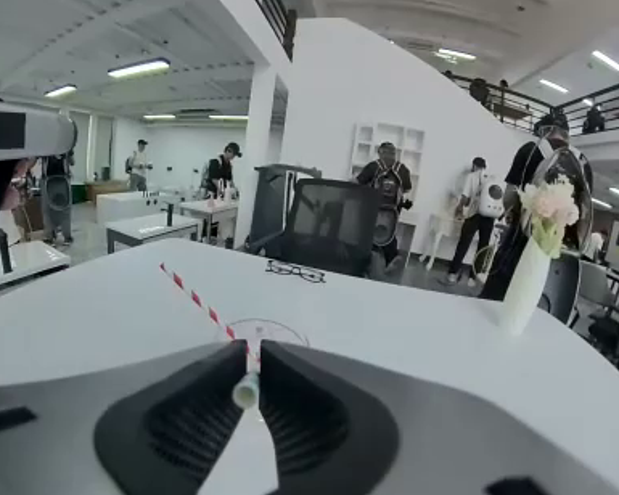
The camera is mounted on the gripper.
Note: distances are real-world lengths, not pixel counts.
Point (367, 127) lies at a distance from point (420, 61) of about 1.46 meters.
The 3D distance between point (389, 328) and point (333, 317) comes to 0.11 meters.
From the camera's viewpoint, the farther of point (389, 328) and point (254, 153) is point (254, 153).
Measured from the camera, point (367, 127) is 3.50 meters away.
A string stretched from point (330, 177) to point (341, 29) would measure 2.54 meters.
The distance between the camera and point (333, 317) comes out to 0.46 meters.
